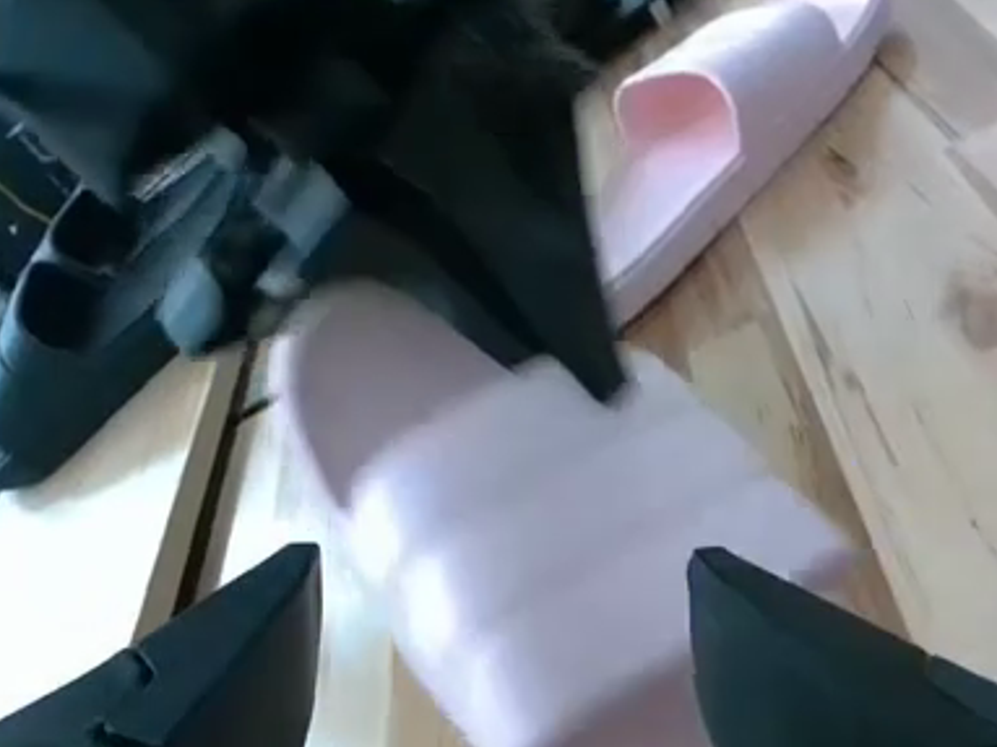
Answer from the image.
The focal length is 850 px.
Prompt: In image space from the wrist cam, does the gripper go up or down toward the pink slide seen at (x=727, y=105)?
Response: Should be up.

Prompt: How far ahead of your fingertips is the pink slide seen at (x=727, y=105), counting only the way the gripper faces?
Response: 36.1 cm in the pointing direction.

